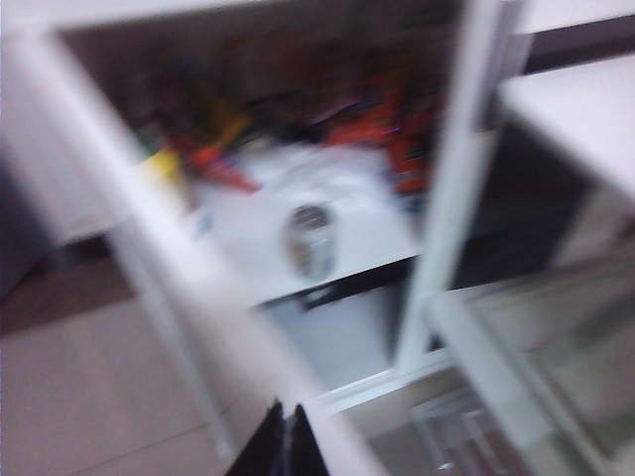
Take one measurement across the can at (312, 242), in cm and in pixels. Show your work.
True size ≈ 6.5 cm
Edge pixels: (289, 242), (332, 242)
Apparent size = 332 − 289 = 43 px
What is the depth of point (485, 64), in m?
0.504
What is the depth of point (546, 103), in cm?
47.5
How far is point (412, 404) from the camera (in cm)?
108.1
